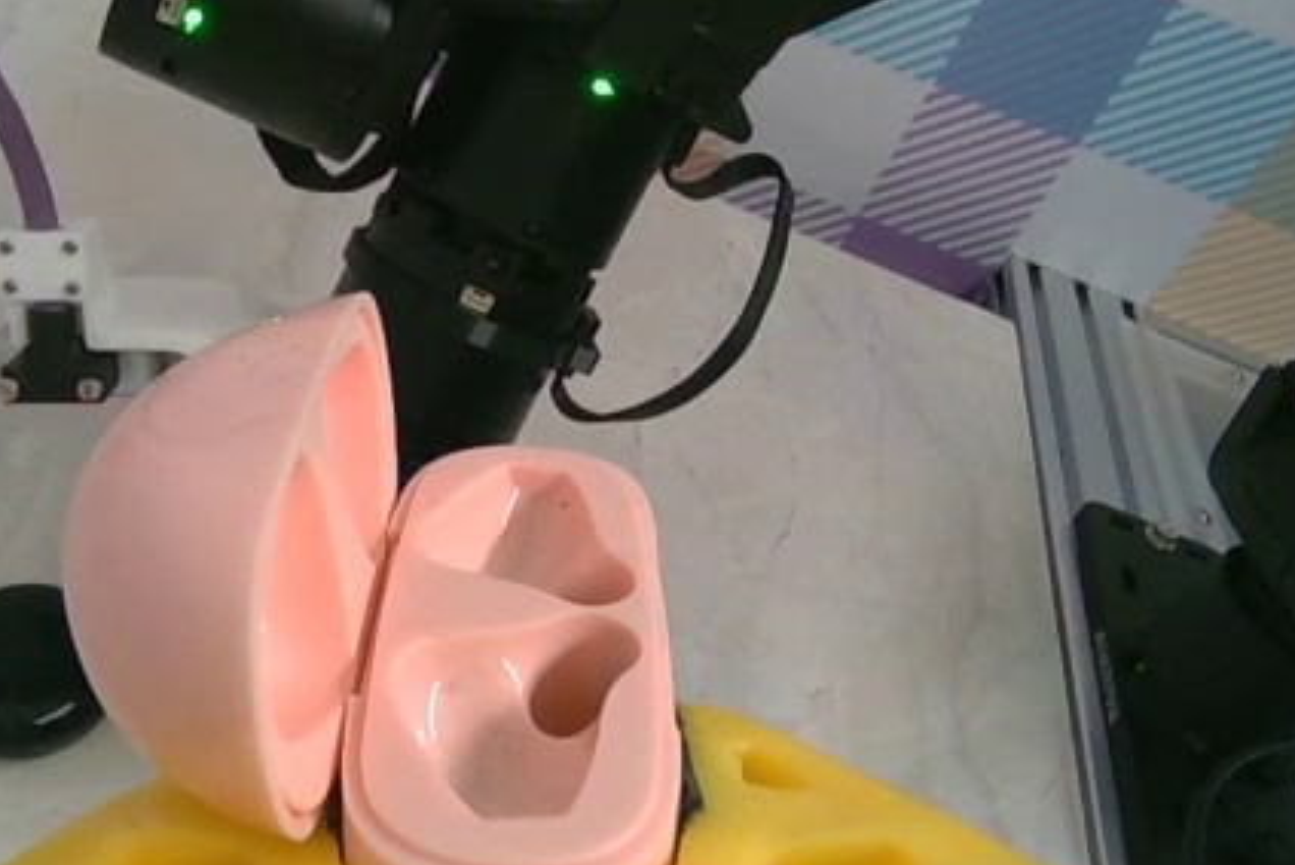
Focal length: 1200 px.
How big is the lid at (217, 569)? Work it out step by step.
Actual size ~ 2.9 cm
Edge pixels: (171, 781), (272, 325)
Size in the image = sqrt((272 - 171)**2 + (781 - 325)**2) = 467 px
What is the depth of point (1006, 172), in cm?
68.1
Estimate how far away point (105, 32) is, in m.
0.244
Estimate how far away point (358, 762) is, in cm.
6.9
